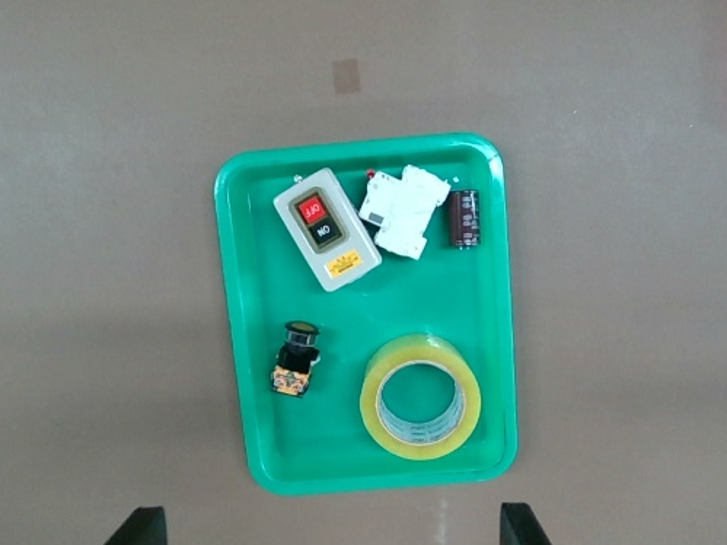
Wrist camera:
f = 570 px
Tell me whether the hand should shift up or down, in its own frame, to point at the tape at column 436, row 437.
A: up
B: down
B
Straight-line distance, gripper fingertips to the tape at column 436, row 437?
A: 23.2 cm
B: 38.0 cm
B
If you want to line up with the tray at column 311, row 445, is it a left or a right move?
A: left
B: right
A
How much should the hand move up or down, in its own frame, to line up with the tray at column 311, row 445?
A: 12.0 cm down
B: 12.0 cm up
A
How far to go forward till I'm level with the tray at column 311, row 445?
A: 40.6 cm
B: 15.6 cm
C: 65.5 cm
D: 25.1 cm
A
